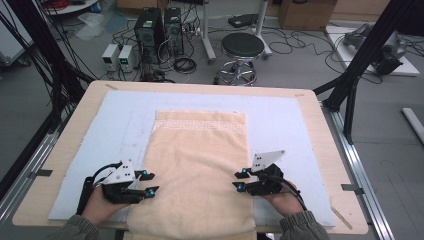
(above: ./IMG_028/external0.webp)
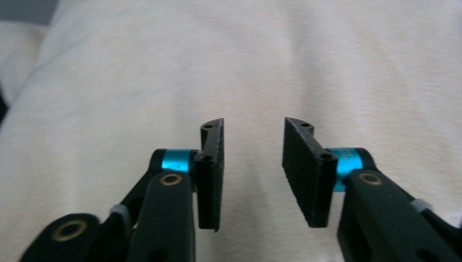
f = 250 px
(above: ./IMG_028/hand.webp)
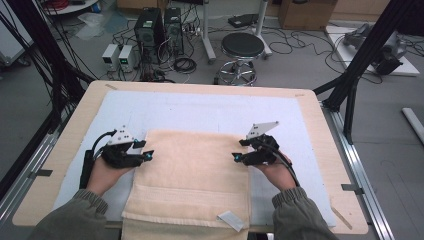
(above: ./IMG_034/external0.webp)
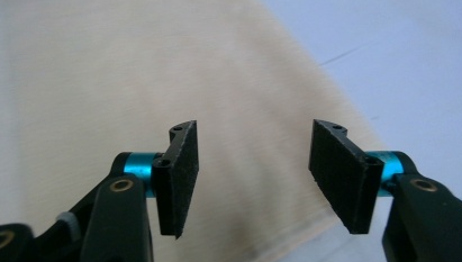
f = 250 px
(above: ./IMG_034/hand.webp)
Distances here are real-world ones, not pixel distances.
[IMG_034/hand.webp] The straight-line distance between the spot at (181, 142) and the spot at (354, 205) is 6 centimetres.
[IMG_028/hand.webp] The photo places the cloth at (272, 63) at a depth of 18 centimetres.
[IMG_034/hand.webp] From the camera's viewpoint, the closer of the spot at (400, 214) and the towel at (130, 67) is the spot at (400, 214).
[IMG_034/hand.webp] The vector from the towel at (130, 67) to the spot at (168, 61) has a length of 3 centimetres.
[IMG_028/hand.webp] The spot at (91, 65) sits 19 centimetres from the camera.
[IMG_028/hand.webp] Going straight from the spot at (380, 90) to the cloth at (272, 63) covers 7 centimetres.
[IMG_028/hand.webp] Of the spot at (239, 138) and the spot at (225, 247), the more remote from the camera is the spot at (239, 138).
